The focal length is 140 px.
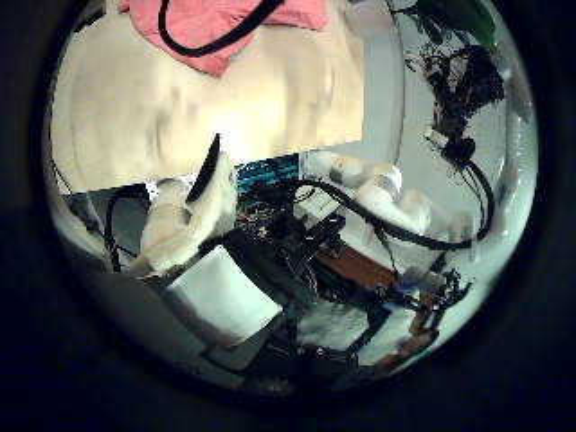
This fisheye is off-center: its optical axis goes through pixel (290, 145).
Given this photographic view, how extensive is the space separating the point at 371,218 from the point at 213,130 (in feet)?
1.239

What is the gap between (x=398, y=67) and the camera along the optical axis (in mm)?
750

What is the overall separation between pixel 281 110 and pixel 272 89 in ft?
0.200

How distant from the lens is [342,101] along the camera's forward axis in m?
0.524

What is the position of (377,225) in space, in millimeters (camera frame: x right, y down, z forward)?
(183, 169, 229)

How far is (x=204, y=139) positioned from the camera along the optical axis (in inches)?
9.76

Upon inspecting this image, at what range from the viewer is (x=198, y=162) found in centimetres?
24.8

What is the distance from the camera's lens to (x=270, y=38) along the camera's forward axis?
0.285 metres

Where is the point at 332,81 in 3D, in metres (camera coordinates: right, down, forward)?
(0.154, -0.234, 0.459)

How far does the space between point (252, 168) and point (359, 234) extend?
4.881ft

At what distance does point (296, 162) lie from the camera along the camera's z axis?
1.603 feet

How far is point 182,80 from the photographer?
0.196 m

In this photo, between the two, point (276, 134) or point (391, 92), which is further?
point (391, 92)

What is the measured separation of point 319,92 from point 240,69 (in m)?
0.265

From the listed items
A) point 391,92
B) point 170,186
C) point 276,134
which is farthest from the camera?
point 391,92

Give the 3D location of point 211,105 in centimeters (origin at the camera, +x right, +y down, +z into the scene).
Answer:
(-15.8, -8.1, 24.4)

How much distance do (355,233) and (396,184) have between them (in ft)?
4.473

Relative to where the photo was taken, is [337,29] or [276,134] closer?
[276,134]

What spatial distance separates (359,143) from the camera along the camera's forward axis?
1.118 meters

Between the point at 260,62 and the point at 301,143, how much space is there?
0.837ft

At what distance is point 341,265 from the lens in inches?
39.55

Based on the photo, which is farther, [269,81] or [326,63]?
[326,63]

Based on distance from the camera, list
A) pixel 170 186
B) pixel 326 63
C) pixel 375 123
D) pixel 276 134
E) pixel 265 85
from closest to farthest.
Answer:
pixel 170 186
pixel 265 85
pixel 276 134
pixel 326 63
pixel 375 123
